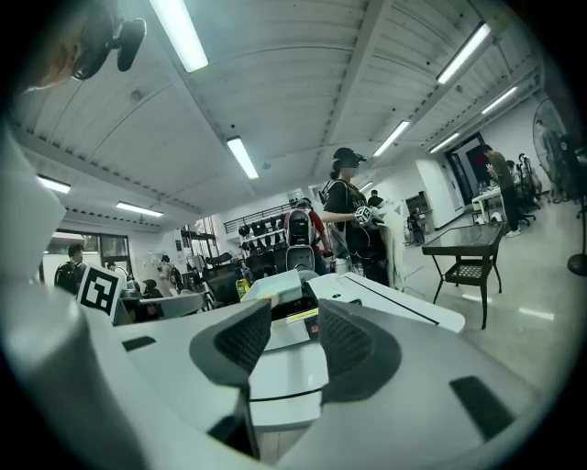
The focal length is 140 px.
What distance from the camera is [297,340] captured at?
26.8 cm

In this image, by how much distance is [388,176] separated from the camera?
4019 millimetres

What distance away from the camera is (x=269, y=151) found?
2.408 m

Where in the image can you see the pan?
(275, 287)

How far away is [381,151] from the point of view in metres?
2.502

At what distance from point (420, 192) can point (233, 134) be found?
4.753 meters

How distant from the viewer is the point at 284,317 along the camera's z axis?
29.3 centimetres

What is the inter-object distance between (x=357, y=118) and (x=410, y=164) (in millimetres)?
2535

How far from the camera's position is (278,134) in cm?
205.2

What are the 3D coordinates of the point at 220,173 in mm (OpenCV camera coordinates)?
(-1480, -1231, 2505)

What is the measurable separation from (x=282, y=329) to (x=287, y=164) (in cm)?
328.6

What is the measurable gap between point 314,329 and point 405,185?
4.990 m

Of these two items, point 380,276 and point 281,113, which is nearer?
point 380,276

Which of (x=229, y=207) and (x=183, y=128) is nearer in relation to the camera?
(x=183, y=128)

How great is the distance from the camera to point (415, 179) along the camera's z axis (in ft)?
10.225

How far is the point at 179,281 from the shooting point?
2691 mm

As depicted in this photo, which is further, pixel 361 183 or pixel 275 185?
pixel 361 183

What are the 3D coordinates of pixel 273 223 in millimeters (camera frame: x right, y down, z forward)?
(-475, -243, 3323)
